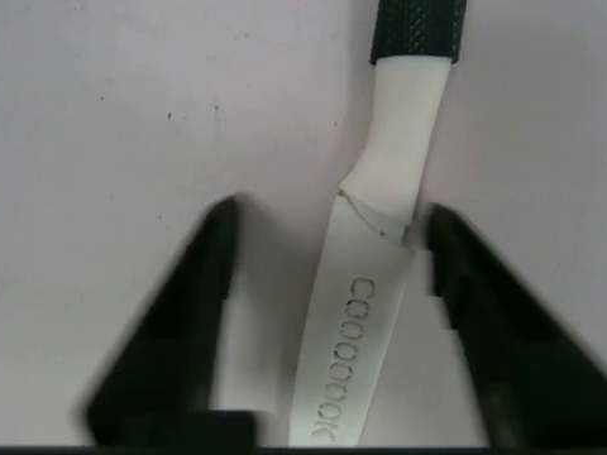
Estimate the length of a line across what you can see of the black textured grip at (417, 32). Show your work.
Physical span ≈ 2.3 cm
Edges: (374, 32), (462, 32)
Span in pixels = 462 − 374 = 88 px
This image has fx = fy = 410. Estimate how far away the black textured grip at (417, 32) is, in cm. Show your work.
Distance from the camera = focal length × physical span / span in pixels = 410 × 2.3 / 88 = 10.7 cm
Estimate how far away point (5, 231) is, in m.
0.127
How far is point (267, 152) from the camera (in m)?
0.123
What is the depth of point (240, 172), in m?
0.124
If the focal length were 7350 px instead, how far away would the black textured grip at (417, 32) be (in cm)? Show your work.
Distance from the camera = focal length × physical span / span in pixels = 7350 × 2.3 / 88 = 192.1 cm
